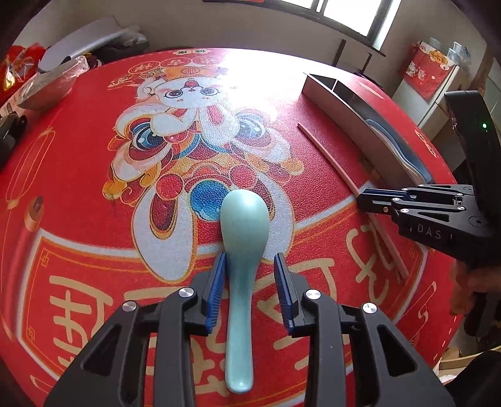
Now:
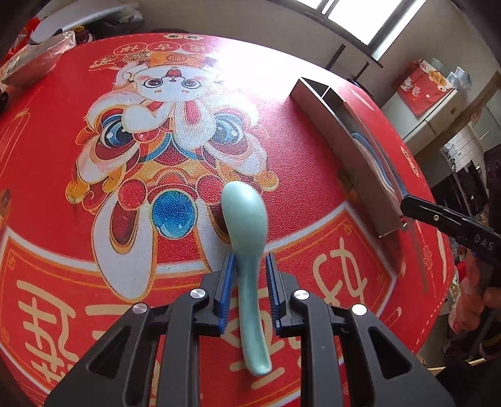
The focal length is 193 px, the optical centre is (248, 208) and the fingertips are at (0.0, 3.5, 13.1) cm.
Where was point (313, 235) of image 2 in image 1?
[343, 212]
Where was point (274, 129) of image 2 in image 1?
[293, 123]
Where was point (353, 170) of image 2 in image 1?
[372, 153]
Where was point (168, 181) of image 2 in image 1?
[203, 172]
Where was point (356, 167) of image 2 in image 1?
[375, 151]
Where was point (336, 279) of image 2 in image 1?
[370, 253]
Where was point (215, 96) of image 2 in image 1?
[234, 99]
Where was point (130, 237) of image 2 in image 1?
[170, 223]
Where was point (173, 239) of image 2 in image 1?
[212, 221]
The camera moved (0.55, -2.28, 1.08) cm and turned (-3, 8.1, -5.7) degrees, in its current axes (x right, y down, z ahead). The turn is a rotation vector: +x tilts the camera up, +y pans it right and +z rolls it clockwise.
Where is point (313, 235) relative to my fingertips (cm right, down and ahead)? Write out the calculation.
In image 1: (343, 212)
Lens distortion: small
Corrected for the turn = (343, 212) rotated by (3, -8.1, 5.7) degrees = (311, 210)
Shift in y = 210 - 235 = -25 px
Pixels from centre = 210 - 208 = 2 px
Depth = (focal length * move down - pixels from centre * move ahead) / shift = (193 * (-2.28) - 2 * 1.08) / (-25) = (-440.04 - 2.16) / (-25) = -442.2 / (-25) = 17.7 cm
Right of the camera: about 6.2 cm
Down from the camera: about 2.6 cm
Offset = (right, down, depth) - fingertips = (6.2, 2.6, 17.7) - (0.0, 3.5, 13.1) = (6.2, -0.9, 4.6) cm
Between the fingers? no
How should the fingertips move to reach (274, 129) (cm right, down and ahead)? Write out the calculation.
In image 1: (293, 123)
Lens distortion: too large to triangulate
Depth: about 22.2 cm
Right of the camera: about 3.2 cm
Down from the camera: about -9.7 cm
Offset = (right, down, depth) - fingertips = (3.2, -9.7, 22.2) - (0.0, 3.5, 13.1) = (3.2, -13.2, 9.1) cm
Between the fingers? no
